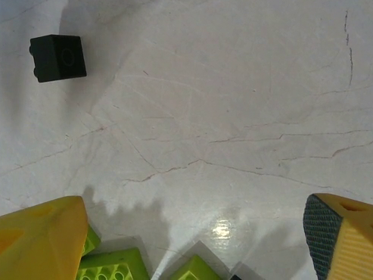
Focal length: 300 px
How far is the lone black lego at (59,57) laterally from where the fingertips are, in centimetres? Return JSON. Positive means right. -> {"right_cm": -9.4}
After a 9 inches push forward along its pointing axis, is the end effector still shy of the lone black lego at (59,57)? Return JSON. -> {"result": false}
